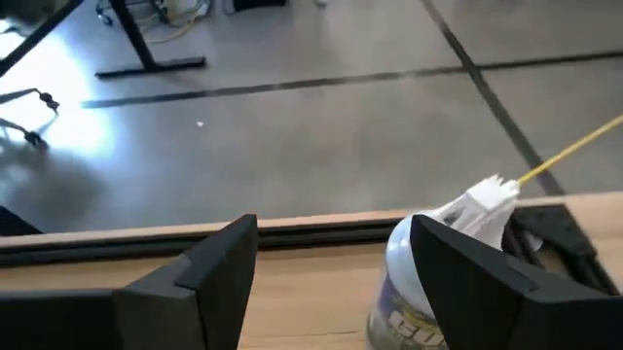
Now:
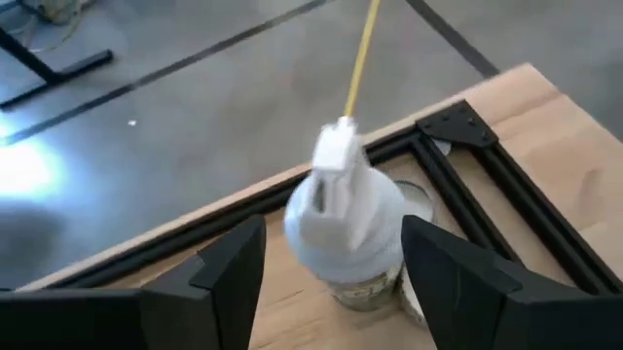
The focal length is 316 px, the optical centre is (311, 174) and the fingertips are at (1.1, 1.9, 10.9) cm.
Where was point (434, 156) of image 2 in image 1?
[523, 246]
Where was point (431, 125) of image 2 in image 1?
[524, 217]
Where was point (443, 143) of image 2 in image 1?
[534, 238]
